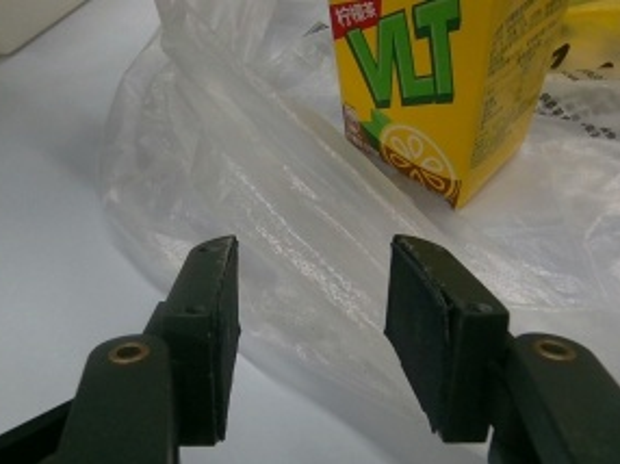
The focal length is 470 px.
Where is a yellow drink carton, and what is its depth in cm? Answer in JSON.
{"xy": [443, 59], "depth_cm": 14.2}
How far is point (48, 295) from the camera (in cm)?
20.5
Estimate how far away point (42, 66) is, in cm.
30.8
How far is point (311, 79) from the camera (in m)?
0.240
